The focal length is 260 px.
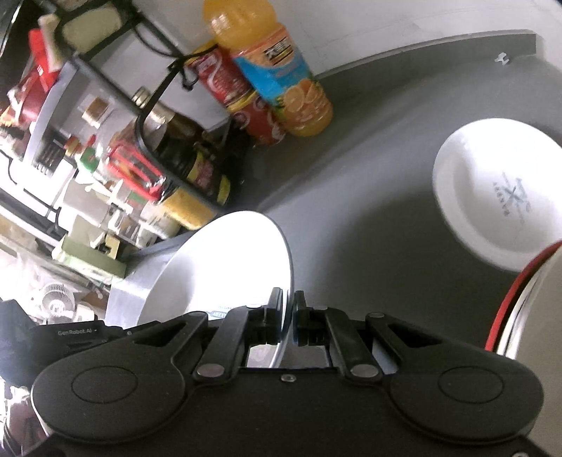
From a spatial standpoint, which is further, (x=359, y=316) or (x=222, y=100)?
(x=222, y=100)

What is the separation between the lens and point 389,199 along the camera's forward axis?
10.48 inches

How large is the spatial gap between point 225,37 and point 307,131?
18.2cm

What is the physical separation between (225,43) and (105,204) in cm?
35.9

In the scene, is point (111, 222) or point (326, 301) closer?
point (326, 301)

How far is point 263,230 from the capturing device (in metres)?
0.176

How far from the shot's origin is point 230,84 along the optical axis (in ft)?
1.044

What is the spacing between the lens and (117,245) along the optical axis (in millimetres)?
519

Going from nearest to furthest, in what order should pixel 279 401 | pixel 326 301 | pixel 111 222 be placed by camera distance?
pixel 279 401
pixel 326 301
pixel 111 222

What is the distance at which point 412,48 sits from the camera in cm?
29.1

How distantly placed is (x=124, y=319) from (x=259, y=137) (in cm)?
43.2

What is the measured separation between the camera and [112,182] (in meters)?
0.359

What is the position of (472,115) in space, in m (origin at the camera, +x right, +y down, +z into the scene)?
(0.236, -0.149, 0.250)

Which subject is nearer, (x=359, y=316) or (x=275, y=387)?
(x=275, y=387)

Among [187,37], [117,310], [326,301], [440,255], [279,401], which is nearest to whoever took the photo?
[279,401]

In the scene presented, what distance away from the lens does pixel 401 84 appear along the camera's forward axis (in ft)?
1.091

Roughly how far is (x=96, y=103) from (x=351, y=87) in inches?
14.49

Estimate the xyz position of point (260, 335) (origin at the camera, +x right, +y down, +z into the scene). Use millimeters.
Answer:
(-12, 41, 95)

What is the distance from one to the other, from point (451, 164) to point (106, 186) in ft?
1.622

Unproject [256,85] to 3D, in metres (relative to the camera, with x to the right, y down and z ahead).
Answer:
(-0.044, -0.191, 0.303)

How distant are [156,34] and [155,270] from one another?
1.313 ft

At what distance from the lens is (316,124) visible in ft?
1.161

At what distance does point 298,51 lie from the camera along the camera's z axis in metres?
0.274
